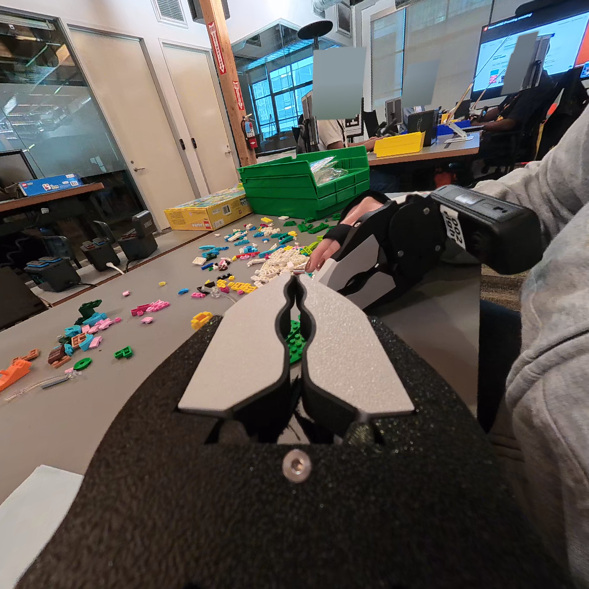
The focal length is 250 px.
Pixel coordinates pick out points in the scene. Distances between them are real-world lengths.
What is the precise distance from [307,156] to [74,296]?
681 millimetres

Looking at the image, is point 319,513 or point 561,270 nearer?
point 319,513

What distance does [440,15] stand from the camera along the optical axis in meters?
4.730

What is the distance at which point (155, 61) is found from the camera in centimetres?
352.4

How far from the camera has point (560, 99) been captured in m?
2.242

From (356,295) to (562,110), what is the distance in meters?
3.400

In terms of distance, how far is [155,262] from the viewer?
52.4cm

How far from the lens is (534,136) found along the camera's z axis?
2242mm

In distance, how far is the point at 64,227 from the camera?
6.646 ft

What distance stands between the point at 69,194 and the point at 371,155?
192.7 centimetres

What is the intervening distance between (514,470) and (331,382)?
0.697ft

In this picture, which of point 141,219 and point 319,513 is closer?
point 319,513

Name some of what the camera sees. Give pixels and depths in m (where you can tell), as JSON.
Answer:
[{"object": "yellow box", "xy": [207, 212], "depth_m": 0.635}, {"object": "grey table", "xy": [95, 414], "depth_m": 0.209}, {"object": "green plate", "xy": [294, 342]}]

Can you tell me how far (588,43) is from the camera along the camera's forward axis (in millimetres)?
3398

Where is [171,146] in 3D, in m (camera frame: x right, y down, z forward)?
(-1.975, -2.372, 3.952)

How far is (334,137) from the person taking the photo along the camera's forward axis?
6.185ft

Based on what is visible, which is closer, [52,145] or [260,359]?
[260,359]

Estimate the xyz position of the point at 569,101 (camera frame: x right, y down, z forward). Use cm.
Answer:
(235.2, -165.4, 211.4)
